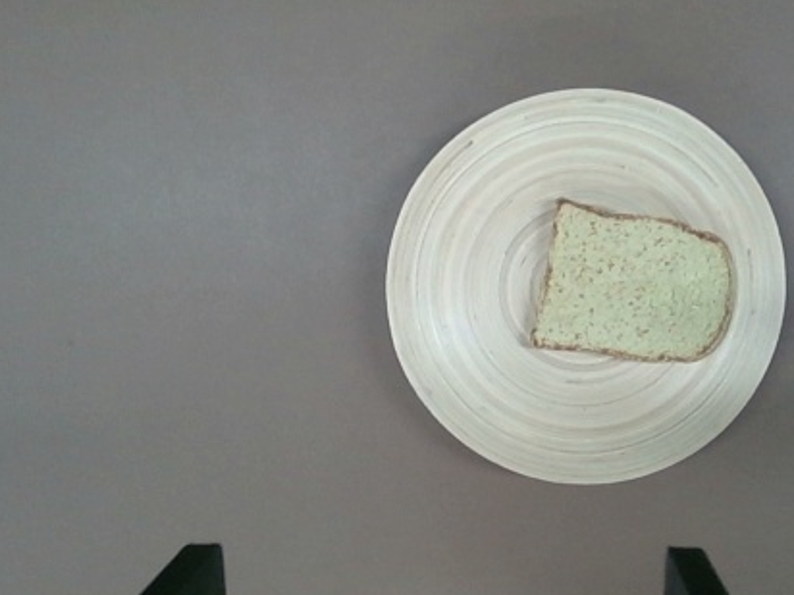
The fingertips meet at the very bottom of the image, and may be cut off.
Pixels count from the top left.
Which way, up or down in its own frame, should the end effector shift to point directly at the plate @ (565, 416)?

down

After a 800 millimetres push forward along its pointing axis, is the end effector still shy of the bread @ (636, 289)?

no

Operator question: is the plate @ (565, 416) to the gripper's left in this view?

no

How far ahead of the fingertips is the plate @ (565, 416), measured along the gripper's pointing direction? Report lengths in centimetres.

42.6 centimetres

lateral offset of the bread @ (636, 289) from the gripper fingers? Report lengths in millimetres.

120 millimetres right

